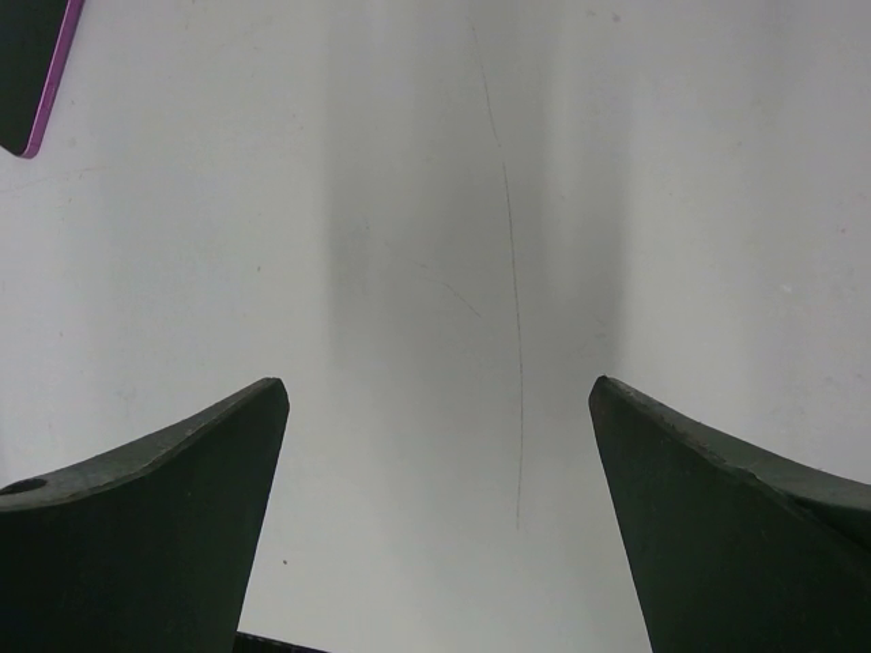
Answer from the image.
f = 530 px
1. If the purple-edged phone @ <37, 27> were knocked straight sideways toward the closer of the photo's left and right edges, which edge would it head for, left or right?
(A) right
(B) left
B
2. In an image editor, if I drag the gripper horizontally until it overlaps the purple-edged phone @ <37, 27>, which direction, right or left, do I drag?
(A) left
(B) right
A
